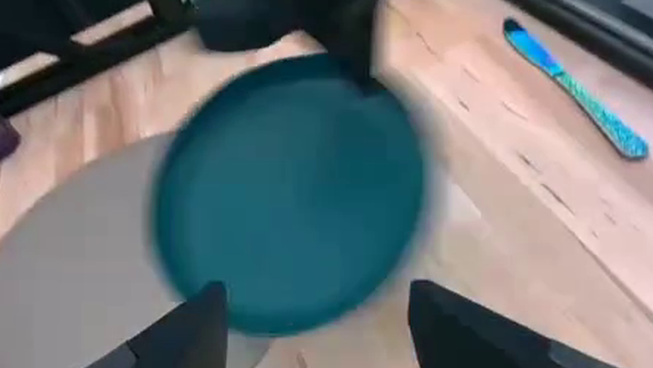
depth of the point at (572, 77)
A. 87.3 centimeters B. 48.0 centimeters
B
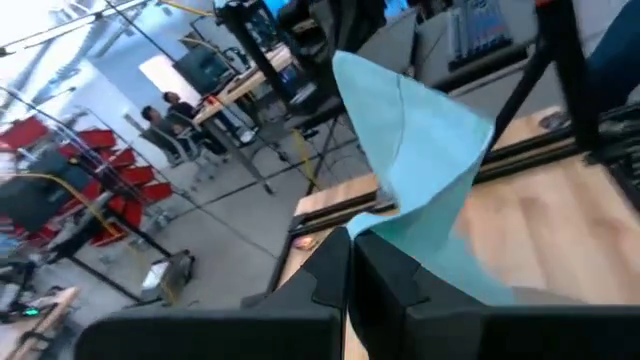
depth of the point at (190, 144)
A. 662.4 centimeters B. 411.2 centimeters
B
